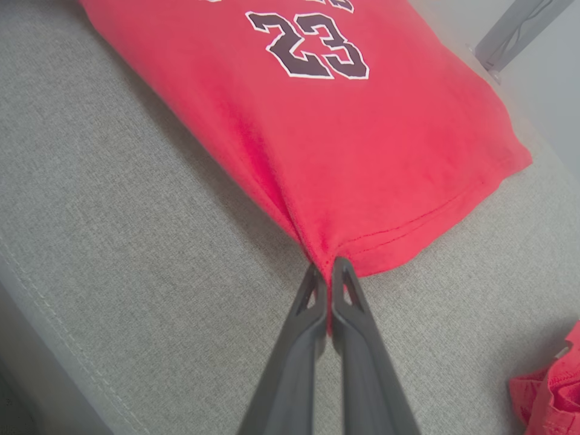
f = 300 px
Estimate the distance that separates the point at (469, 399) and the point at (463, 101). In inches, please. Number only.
9.7

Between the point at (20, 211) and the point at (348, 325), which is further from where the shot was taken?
point at (20, 211)

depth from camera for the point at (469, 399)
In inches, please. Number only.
7.7

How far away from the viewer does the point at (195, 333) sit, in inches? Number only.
7.1

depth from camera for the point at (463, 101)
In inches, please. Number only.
10.2

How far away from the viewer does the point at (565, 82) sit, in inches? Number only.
18.6

